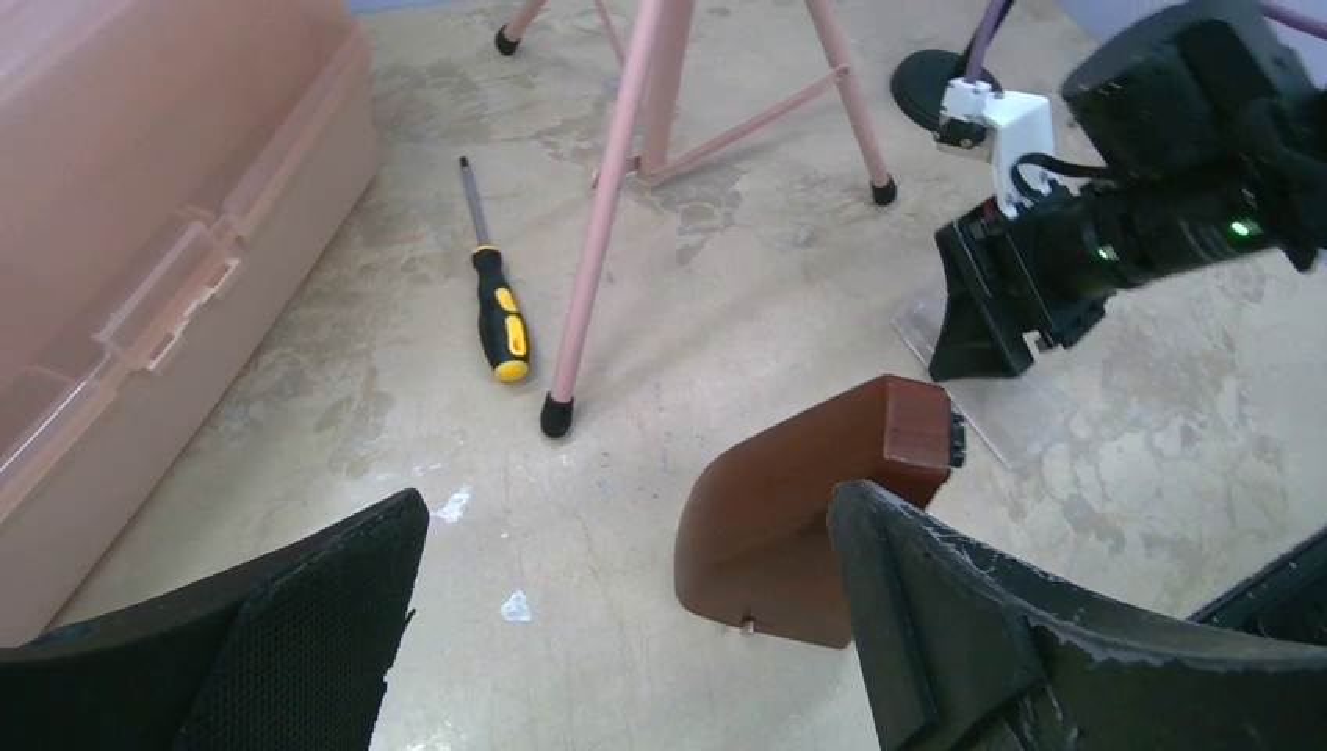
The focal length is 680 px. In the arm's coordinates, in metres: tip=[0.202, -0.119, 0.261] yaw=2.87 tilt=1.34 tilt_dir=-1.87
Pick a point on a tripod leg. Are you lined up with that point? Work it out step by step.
Tripod leg: at (554, 421)
Going straight down, the gripper lands at: (594, 649)
Gap right in the picture ≈ -0.032 m
Gap up in the picture ≈ 0.127 m
Picture right, in the arm's axes = (cos(yaw), sin(yaw)) = (cos(2.87), sin(2.87)) = (-0.963, 0.268)
Picture up, in the arm's axes = (-sin(yaw), cos(yaw)) = (-0.268, -0.963)
Move = gap right · picture right + gap up · picture up = -0.032 · (-0.963, 0.268) + 0.127 · (-0.268, -0.963) = (-0.003, -0.131) m
Target = tip + move = (0.202, -0.119) + (-0.003, -0.131) = (0.199, -0.250) m
Distance to move = √((-0.003)² + (-0.131)²) = 0.131 m
Lined up (within 0.02 m)? 0.131 ≥ 0.02, so no
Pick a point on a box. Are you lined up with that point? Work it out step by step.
Box: at (191, 147)
Going straight down, the gripper lands at: (594, 649)
Gap right in the picture ≈ -0.202 m
Gap up in the picture ≈ 0.192 m
Picture right, in the arm's axes = (cos(yaw), sin(yaw)) = (cos(2.87), sin(2.87)) = (-0.963, 0.268)
Picture up, in the arm's axes = (-sin(yaw), cos(yaw)) = (-0.268, -0.963)
Move = gap right · picture right + gap up · picture up = -0.202 · (-0.963, 0.268) + 0.192 · (-0.268, -0.963) = (0.143, -0.239) m
Target = tip + move = (0.202, -0.119) + (0.143, -0.239) = (0.345, -0.358) m
Distance to move = √(0.143² + (-0.239)²) = 0.279 m
Lined up (within 0.02 m)? 0.279 ≥ 0.02, so no
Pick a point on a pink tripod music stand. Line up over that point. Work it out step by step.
Pink tripod music stand: at (632, 108)
Going straight down, the gripper lands at: (594, 649)
Gap right in the picture ≈ -0.001 m
Gap up in the picture ≈ 0.231 m
Picture right, in the arm's axes = (cos(yaw), sin(yaw)) = (cos(2.87), sin(2.87)) = (-0.963, 0.268)
Picture up, in the arm's axes = (-sin(yaw), cos(yaw)) = (-0.268, -0.963)
Move = gap right · picture right + gap up · picture up = -0.001 · (-0.963, 0.268) + 0.231 · (-0.268, -0.963) = (-0.061, -0.223) m
Target = tip + move = (0.202, -0.119) + (-0.061, -0.223) = (0.141, -0.342) m
Distance to move = √((-0.061)² + (-0.223)²) = 0.231 m
Lined up before the move (within 0.02 m)? 0.231 ≥ 0.02, so no
